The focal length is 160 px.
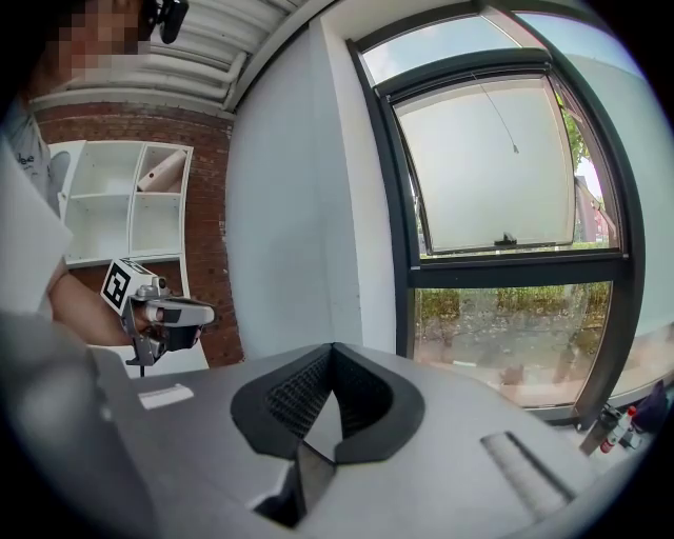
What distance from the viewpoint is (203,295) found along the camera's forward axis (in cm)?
93.8

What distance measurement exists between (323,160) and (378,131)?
1.145 feet

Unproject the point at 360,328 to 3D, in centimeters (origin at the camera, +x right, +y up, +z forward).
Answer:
(5.3, -14.3, 35.4)

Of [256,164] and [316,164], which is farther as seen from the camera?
[256,164]

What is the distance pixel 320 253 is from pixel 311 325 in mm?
238

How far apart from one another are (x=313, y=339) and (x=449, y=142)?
3.222 ft

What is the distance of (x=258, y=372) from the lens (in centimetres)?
6.3

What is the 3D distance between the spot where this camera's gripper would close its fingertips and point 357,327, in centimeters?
27.3

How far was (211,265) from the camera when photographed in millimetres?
990

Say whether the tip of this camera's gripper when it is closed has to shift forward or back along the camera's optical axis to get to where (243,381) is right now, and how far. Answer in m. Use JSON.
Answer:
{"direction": "back", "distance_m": 0.054}

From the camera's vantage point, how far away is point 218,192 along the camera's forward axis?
1014 mm

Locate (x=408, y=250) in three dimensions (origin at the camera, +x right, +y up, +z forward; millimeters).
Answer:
(244, 62, 524)

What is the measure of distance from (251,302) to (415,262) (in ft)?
2.727

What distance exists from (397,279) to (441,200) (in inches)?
18.47

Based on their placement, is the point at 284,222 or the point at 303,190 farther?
the point at 284,222

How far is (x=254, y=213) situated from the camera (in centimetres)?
69.3

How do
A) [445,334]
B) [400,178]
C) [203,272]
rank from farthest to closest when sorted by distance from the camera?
[203,272] > [445,334] > [400,178]

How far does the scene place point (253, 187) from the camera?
27.22 inches

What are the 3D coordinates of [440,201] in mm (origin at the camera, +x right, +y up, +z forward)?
(488, 314, 646)

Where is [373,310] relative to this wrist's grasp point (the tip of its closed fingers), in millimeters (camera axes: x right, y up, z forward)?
(99, -57, 292)

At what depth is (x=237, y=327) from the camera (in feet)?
3.632

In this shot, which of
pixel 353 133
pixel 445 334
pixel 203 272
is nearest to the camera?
pixel 353 133

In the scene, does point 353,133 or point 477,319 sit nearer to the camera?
point 353,133

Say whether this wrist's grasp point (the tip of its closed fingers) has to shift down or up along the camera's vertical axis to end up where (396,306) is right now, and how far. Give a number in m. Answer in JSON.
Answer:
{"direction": "down", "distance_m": 0.087}

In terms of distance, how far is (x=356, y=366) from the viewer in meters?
0.080

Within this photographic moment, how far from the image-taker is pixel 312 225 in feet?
1.415

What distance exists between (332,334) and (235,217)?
3.155 ft
